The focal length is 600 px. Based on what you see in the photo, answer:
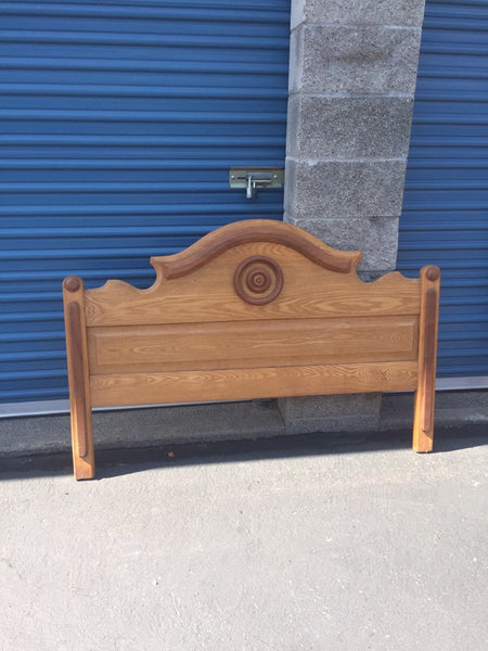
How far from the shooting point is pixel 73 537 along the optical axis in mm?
2832

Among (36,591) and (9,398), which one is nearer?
(36,591)

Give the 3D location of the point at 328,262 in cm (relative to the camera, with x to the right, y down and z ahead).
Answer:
(46, -35, 327)

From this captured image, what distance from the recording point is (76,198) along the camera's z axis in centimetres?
366

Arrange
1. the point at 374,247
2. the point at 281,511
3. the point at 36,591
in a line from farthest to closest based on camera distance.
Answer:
1. the point at 374,247
2. the point at 281,511
3. the point at 36,591

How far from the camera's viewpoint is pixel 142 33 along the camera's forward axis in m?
3.46

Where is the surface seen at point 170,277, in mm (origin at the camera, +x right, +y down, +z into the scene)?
(-388, -256, 3172)

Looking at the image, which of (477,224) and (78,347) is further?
(477,224)

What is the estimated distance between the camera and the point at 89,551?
2.74 metres

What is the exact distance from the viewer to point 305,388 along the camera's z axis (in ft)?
11.3

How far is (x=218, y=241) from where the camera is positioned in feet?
10.3

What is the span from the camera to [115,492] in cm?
319

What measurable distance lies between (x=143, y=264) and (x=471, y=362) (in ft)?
8.18

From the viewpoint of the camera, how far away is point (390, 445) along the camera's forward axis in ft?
12.1

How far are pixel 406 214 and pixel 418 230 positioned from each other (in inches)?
5.6

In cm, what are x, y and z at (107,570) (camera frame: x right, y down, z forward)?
(-60, 108, 263)

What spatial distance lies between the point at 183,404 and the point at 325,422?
984 millimetres

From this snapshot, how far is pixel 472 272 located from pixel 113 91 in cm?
268

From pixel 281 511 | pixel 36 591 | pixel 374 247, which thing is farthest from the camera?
pixel 374 247

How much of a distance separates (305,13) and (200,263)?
1.43 metres

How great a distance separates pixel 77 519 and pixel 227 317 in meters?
1.28

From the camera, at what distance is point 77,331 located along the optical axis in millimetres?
3111

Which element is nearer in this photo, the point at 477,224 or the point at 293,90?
the point at 293,90
